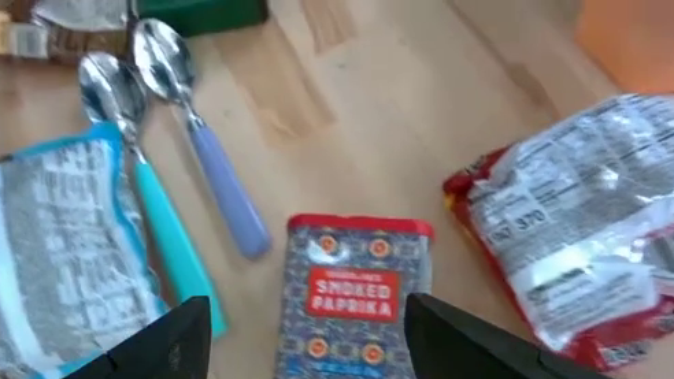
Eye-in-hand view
[request] distance left right from fingers to the crumpled red-edged snack packet located at (600, 238)? A rough figure will do. Spell it out.
[reply] right by thirteen centimetres
[request] In tool terms, how much left/right and up/down until the tool tip points at the blue-handled spoon located at (203, 152)? A rough figure will do. Spell it out.
[reply] left by five centimetres, up by one centimetre
[request] Which of the red smoked paprika tin located at (354, 308) or the teal-handled spoon located at (148, 205) is nearest the gripper's fingertips?
[reply] the red smoked paprika tin
